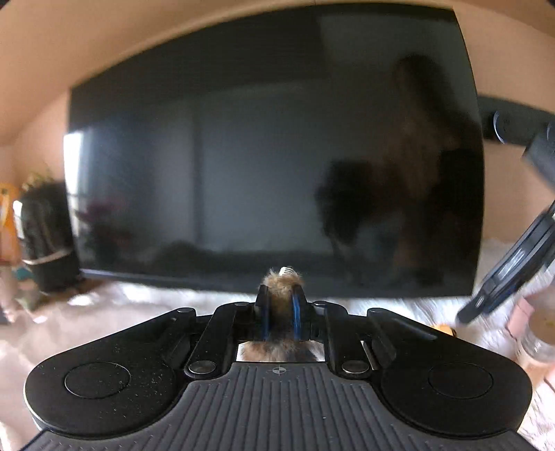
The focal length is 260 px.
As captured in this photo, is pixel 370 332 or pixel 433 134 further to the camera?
pixel 433 134

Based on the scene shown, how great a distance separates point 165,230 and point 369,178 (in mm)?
298

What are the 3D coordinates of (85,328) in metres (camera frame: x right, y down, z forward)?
(-0.296, 0.149, 0.293)

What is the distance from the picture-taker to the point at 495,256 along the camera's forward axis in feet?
1.105

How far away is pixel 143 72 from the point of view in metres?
0.324

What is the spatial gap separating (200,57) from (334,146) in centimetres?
23.7

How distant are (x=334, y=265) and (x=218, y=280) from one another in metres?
0.168

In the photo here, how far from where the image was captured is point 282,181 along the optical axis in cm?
31.8

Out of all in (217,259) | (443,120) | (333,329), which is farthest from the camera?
(217,259)

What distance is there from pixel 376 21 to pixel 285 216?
12.05 inches

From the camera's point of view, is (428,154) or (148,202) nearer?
(428,154)

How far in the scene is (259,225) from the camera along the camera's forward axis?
33.5 centimetres

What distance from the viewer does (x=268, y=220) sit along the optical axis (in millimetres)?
332

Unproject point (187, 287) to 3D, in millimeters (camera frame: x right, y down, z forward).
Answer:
(-140, 88, 379)

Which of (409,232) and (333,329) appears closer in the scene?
(333,329)

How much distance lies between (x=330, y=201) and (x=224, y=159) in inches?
5.81

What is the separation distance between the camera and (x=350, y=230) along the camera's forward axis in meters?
0.311

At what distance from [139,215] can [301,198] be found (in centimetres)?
25.9

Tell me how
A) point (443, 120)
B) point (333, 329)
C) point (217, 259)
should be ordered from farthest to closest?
point (217, 259), point (443, 120), point (333, 329)

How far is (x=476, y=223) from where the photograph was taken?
0.264 meters

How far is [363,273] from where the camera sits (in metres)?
0.315

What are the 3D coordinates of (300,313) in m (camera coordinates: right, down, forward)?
(0.009, 0.033, 0.101)

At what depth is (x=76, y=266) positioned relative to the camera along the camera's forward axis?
43.2cm
